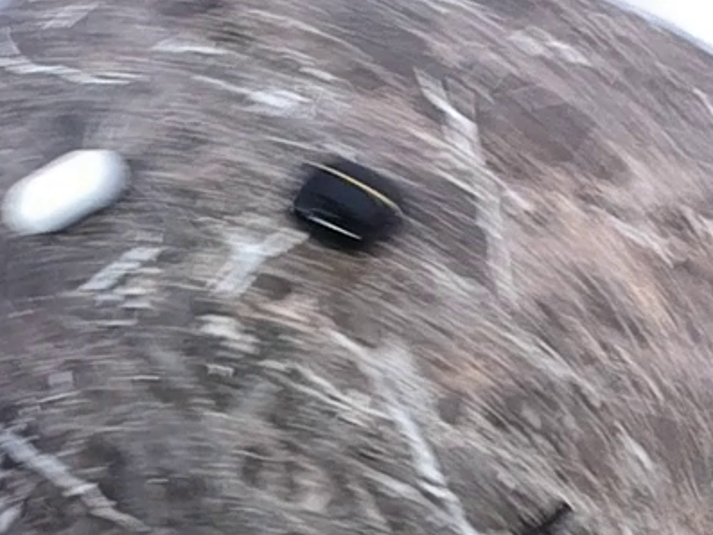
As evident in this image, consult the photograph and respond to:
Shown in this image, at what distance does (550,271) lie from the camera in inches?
11.06

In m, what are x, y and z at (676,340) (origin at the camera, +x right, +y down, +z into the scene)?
(0.147, 0.029, 0.255)

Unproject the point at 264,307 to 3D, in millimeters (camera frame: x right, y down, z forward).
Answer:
(-42, 19, 282)

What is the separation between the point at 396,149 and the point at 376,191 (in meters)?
0.06

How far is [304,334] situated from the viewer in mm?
272

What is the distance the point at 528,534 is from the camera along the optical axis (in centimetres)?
21.3

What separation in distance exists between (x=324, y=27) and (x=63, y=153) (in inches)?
7.79

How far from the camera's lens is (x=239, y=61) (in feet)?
1.31

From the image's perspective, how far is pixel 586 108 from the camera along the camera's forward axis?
13.57 inches

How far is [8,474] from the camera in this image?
24.0 centimetres

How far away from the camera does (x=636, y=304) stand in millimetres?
268

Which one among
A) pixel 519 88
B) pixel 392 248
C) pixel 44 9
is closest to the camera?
pixel 392 248

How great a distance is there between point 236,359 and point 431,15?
0.29m

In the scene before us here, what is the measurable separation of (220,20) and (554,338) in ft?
1.11

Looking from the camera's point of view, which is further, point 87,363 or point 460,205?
point 460,205

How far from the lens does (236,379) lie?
26.1 centimetres

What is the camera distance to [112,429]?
0.25 m

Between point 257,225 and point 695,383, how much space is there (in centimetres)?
22.4

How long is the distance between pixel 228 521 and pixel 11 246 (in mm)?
215

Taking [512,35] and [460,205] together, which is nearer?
[460,205]

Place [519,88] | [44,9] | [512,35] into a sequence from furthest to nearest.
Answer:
[44,9] > [512,35] > [519,88]

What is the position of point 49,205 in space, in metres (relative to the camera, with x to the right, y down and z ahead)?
(-0.171, -0.038, 0.315)

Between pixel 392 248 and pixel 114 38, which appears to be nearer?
pixel 392 248
